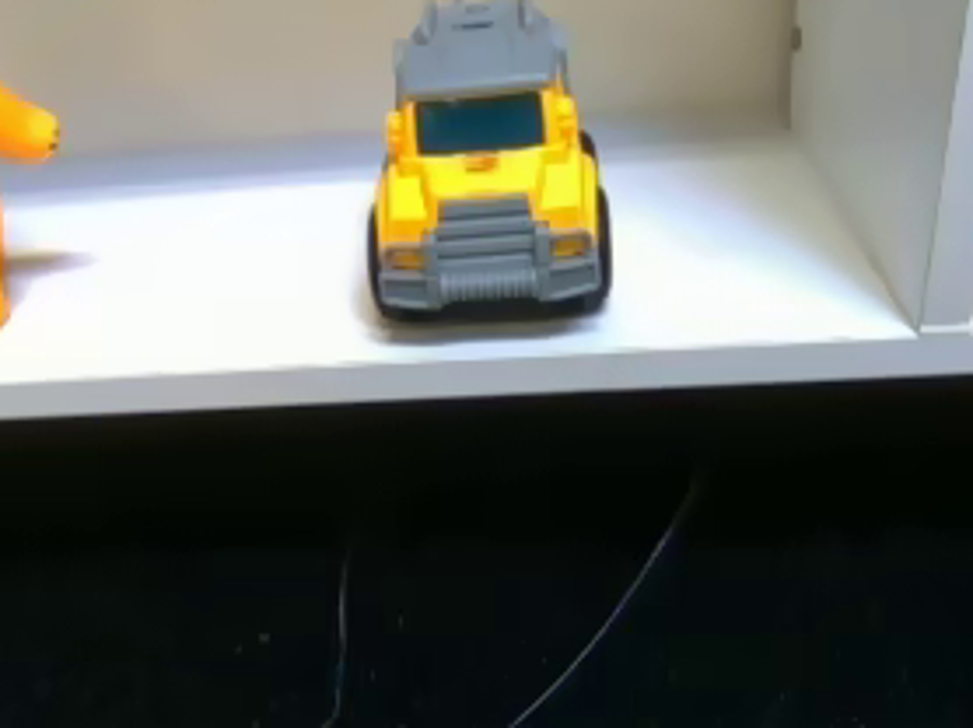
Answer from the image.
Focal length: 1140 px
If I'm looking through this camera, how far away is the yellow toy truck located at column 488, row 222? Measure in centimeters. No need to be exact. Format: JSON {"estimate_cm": 28}
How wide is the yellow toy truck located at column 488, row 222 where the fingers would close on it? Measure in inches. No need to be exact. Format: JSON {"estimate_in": 2}
